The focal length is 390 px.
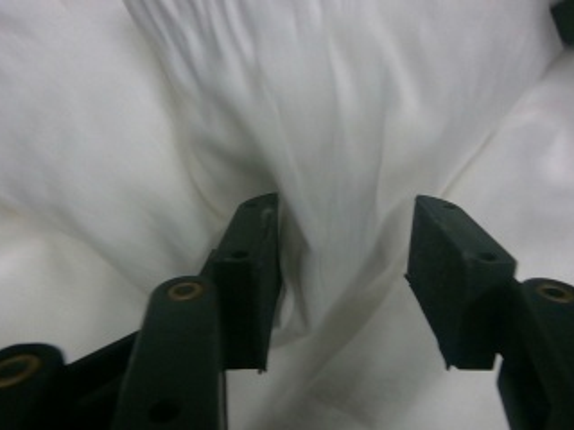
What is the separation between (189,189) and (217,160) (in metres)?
0.016

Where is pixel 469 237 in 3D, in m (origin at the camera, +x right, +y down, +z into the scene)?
(0.039, 0.005, 0.081)

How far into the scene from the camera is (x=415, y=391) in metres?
0.120

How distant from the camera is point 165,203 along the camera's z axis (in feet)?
0.478

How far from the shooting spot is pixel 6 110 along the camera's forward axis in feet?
0.512

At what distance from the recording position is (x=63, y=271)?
0.150 meters

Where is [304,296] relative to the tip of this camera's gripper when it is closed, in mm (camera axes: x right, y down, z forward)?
(-11, 19, 15)

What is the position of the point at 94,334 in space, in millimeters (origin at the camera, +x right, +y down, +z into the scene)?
(-64, 40, 133)

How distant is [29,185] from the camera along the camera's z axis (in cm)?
15.2

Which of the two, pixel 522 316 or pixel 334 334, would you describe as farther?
pixel 334 334

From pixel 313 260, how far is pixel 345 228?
0.075 ft

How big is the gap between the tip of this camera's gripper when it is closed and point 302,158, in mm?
43

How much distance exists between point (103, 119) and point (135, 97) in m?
0.015

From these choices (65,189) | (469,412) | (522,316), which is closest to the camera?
(522,316)

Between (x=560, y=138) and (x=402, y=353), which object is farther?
(x=560, y=138)

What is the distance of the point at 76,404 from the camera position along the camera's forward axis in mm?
65

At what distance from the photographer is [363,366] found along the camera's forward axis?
0.130 metres

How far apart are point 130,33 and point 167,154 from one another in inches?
2.38

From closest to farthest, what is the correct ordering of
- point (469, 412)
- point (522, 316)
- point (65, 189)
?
point (522, 316), point (469, 412), point (65, 189)

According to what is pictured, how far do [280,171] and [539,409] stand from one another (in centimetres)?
10.1

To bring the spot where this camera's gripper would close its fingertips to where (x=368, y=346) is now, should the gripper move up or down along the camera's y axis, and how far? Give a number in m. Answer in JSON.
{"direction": "down", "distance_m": 0.039}

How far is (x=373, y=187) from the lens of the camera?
0.159 meters

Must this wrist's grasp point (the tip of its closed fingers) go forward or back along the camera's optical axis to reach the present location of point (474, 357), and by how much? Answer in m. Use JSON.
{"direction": "back", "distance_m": 0.035}

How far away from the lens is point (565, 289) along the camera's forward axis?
6.9 centimetres

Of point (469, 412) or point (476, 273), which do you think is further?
point (469, 412)

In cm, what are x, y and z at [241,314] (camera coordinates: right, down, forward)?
(-0.9, 2.0, 7.9)

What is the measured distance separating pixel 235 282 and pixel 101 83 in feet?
0.417
